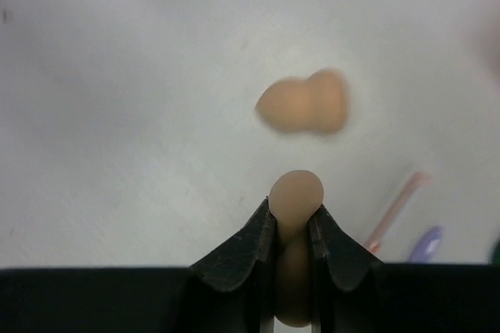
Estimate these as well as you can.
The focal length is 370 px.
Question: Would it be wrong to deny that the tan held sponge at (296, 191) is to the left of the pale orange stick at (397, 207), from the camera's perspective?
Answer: yes

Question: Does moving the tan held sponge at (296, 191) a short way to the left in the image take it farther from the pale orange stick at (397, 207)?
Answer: yes

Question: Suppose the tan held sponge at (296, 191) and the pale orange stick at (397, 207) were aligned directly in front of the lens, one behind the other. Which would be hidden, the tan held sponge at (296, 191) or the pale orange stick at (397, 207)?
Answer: the pale orange stick

